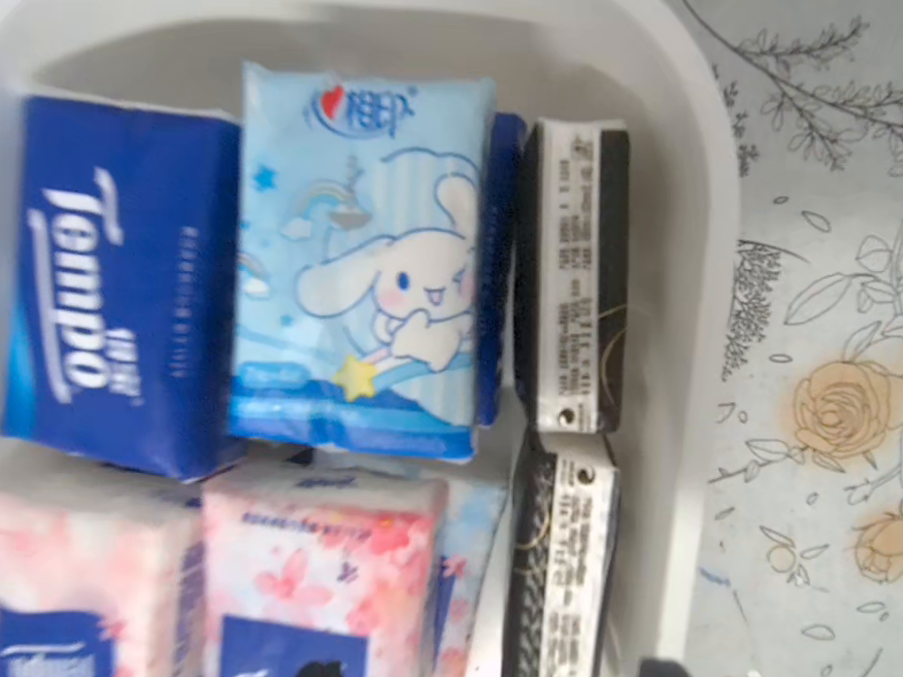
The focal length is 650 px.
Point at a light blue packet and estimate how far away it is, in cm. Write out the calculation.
Position in the image: (364, 152)
Endpoints: (239, 255), (478, 269)
Span in pixels = √((478 - 239)² + (269 - 255)²) = 239 px
Physical span ≈ 4.8 cm
Distance from the camera = focal length × physical span / span in pixels = 650 × 4.8 / 239 = 13.1 cm
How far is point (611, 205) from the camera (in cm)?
13.9
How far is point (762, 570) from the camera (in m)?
0.191
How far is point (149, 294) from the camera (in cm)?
13.5
